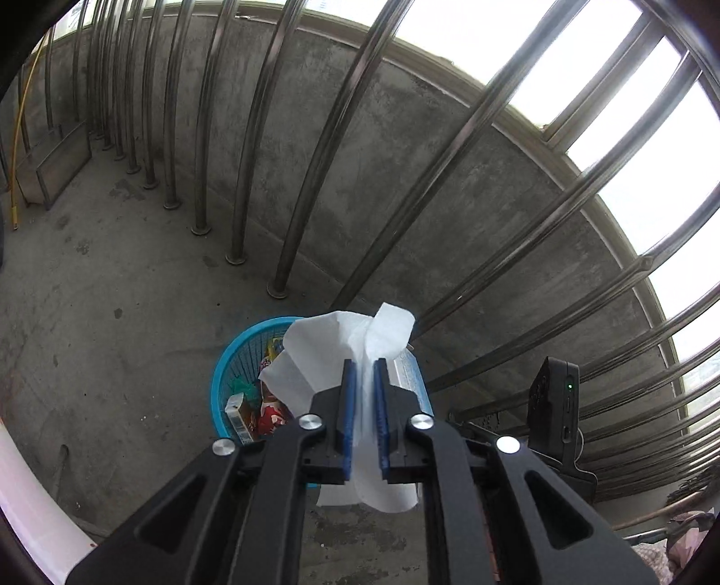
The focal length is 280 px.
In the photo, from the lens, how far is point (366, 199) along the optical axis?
50.5 centimetres

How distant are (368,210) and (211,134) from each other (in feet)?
1.546

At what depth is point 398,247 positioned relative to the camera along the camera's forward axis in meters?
0.547

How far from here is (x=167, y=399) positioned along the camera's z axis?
1.372 feet

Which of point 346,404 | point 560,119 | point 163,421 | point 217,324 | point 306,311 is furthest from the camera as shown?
point 306,311

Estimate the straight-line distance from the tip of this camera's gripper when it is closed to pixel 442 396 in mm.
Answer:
625

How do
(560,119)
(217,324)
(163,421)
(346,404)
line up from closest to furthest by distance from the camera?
(346,404), (560,119), (163,421), (217,324)

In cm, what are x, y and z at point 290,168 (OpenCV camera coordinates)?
(-14.8, -28.7, 53.2)

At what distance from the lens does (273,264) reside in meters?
0.668

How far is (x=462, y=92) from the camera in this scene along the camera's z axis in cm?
30.0

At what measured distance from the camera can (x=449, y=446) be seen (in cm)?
6.8

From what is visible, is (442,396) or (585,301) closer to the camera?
(585,301)

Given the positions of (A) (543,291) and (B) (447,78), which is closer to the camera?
(B) (447,78)

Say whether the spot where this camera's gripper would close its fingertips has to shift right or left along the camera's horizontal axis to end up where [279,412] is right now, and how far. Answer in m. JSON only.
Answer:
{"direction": "left", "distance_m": 0.097}

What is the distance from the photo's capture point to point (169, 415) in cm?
40.6

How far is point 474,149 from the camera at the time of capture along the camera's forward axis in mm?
351

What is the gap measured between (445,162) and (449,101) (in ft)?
0.495

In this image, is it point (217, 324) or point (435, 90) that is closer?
point (435, 90)

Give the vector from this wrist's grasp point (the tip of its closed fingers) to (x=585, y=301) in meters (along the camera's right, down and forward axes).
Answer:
(0.320, -0.037, 0.167)

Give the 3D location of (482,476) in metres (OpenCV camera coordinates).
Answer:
(0.036, 0.051, 0.064)

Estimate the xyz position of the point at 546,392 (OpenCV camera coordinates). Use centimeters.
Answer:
(13.8, 6.6, 16.3)

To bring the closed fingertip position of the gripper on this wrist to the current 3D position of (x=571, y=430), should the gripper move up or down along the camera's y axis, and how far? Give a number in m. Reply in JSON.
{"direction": "down", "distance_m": 0.056}

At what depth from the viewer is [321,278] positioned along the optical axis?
702 mm

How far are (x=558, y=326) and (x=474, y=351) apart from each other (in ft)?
1.047

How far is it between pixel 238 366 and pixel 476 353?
546 mm

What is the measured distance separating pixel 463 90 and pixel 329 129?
0.212 meters

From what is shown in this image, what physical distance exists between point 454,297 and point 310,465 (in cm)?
36.6
